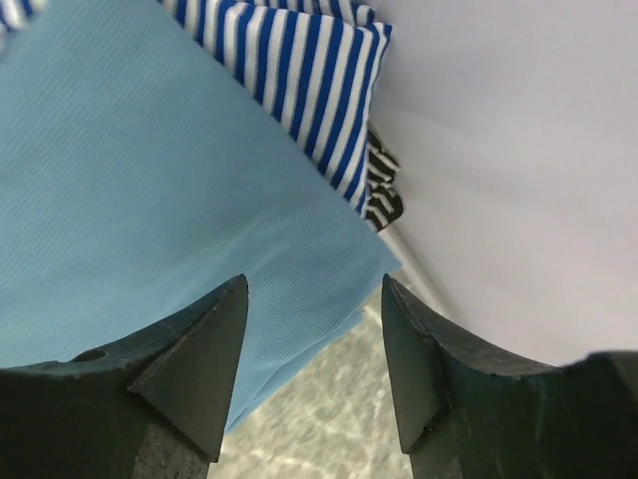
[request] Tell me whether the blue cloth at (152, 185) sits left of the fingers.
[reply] yes
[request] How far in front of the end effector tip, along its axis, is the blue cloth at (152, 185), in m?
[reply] 0.032 meters
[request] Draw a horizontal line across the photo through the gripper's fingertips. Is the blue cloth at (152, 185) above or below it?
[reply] above
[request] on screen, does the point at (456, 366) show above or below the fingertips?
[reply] below
